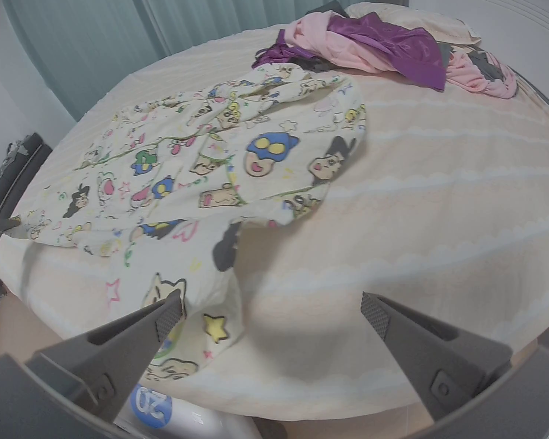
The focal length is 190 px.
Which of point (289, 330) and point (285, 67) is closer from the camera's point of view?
point (289, 330)

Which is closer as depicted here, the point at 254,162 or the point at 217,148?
the point at 254,162

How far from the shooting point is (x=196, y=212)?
0.174 metres

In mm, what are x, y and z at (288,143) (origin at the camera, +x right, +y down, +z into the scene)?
(13, -68, 165)

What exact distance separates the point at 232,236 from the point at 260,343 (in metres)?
0.077

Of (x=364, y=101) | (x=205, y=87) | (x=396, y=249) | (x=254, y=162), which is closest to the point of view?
(x=396, y=249)

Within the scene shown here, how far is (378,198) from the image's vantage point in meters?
0.161

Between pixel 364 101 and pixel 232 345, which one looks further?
pixel 364 101

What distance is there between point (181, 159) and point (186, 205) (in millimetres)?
87

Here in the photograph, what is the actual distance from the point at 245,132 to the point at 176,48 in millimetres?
1630

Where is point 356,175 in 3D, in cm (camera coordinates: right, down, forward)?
(8.1, -4.2, 17.7)

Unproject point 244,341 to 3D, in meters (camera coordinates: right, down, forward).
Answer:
(-0.020, 0.086, 0.122)

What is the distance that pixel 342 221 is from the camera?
15.7cm

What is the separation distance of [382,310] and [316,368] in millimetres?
66

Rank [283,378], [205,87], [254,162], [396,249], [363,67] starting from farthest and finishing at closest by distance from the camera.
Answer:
[205,87] > [363,67] > [254,162] > [396,249] > [283,378]

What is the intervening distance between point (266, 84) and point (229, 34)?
138.6 centimetres

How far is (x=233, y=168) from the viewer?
181 mm

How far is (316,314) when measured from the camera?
0.410 feet

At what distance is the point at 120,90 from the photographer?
685 millimetres

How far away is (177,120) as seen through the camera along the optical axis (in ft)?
0.950

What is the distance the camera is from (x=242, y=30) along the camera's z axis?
38.79 inches

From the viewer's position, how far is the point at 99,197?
227mm

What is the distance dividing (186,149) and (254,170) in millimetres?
127
